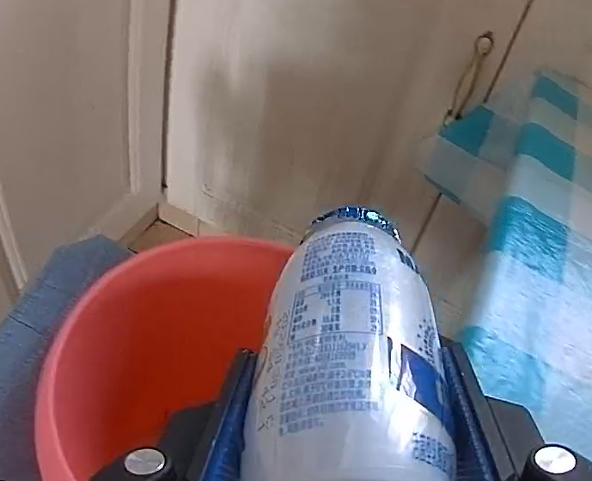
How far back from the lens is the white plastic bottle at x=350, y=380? roughly 0.090 meters
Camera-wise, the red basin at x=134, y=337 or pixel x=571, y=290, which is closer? pixel x=571, y=290
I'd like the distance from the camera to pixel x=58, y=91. roughly 0.540 meters
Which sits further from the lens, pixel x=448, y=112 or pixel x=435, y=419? pixel x=448, y=112
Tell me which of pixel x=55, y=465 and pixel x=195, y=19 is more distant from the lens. pixel x=195, y=19
